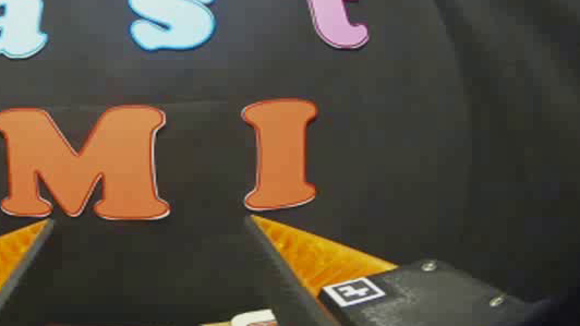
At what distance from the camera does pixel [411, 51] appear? About 36.7 inches.
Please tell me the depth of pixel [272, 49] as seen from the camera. About 30.1 inches.
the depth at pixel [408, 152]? About 35.6 inches.
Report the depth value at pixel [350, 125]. About 32.8 inches.
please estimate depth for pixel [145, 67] About 26.2 inches.
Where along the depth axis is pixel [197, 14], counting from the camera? About 27.7 inches.
